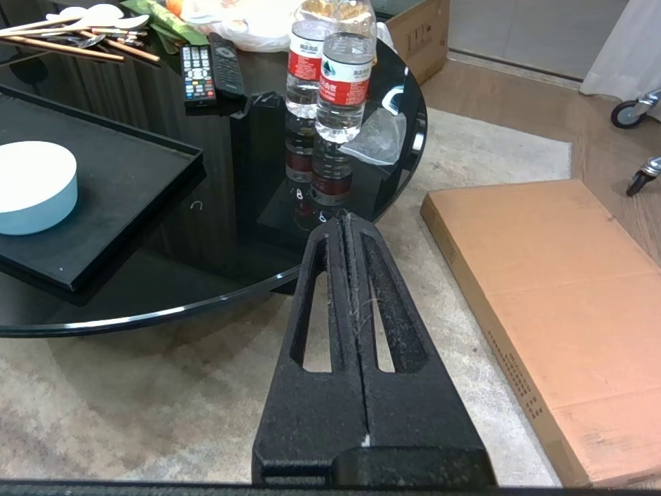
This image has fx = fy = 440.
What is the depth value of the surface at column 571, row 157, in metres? roughly 1.439 m
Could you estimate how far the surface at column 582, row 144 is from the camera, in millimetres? roughly 1494 mm
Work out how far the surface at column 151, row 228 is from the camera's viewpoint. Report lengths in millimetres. roughly 485 mm
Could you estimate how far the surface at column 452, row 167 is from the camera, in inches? roughly 53.4 in
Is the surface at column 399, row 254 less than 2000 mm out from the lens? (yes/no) yes
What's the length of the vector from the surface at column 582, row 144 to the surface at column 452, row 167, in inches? roughly 19.4 in
